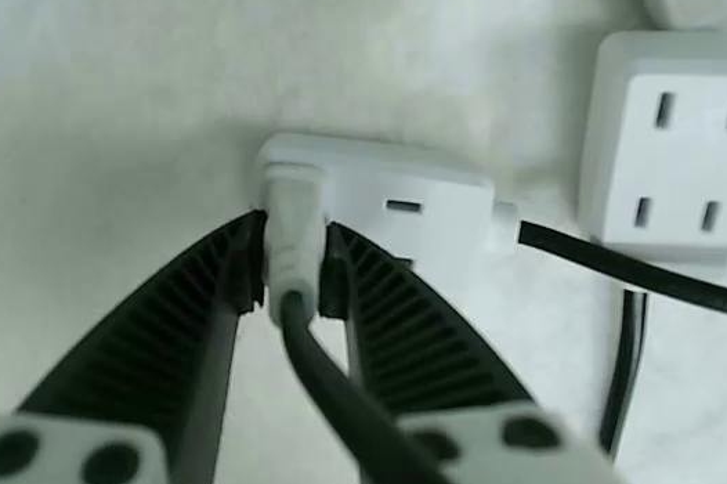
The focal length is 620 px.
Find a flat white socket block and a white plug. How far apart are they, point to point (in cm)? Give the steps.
Flat white socket block: pixel (402, 203), depth ≈ 14.1 cm
White plug: pixel (295, 252), depth ≈ 12.1 cm
Gap across the image ≈ 2.5 cm
Depth gap = 14.1 − 12.1 = 2.0 cm
Straight-line distance = √(gap across the image² + depth gap²) = √(2.5² + 2.0²) = 3.2 cm
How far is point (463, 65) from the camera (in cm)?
13.4
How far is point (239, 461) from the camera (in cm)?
16.7
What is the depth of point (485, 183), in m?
0.137
